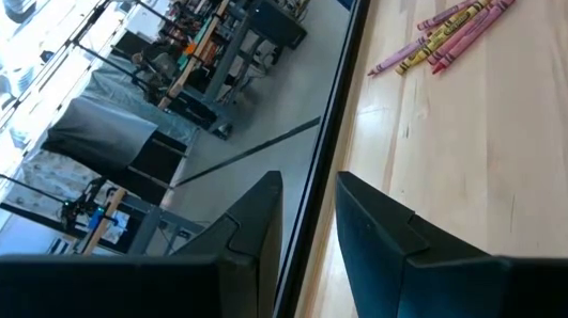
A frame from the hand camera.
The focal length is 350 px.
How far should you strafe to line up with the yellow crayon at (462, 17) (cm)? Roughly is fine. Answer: Looks like 17 centimeters to the right.
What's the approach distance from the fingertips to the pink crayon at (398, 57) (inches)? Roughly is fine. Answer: The pink crayon at (398, 57) is 12 inches ahead.
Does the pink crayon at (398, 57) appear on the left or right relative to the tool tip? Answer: Right, no doubt.
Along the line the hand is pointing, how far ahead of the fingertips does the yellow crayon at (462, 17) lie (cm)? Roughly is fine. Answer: 27 centimeters from the fingertips.
